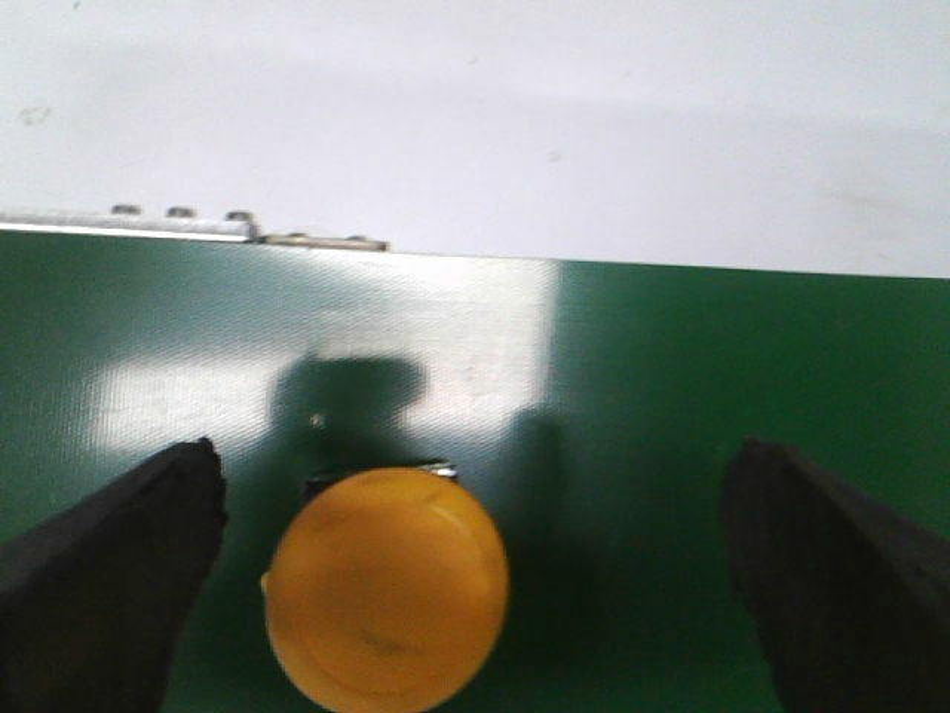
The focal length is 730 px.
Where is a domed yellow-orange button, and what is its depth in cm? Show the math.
Location: (388, 587)
Edge pixels: (266, 590), (506, 590)
Size in the image = 506 - 266 = 240 px
Physical size ~ 4.1 cm
Depth = focal length * physical size / size in the image = 730 * 4.1 / 240 = 12.5 cm
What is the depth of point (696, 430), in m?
0.200
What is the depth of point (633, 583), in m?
0.193
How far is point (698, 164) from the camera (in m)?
0.281
